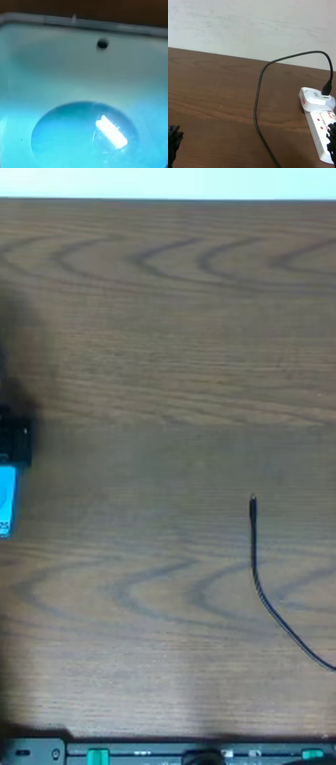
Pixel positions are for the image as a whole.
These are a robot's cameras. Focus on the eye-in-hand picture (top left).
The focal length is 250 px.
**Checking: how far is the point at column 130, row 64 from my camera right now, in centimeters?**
about 8.4 cm

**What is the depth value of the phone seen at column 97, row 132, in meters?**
about 0.096 m

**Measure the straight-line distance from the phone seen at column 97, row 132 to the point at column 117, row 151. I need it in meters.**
about 0.012 m

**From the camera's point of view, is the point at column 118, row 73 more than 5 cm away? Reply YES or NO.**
YES

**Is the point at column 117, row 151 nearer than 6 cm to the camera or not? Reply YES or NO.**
NO

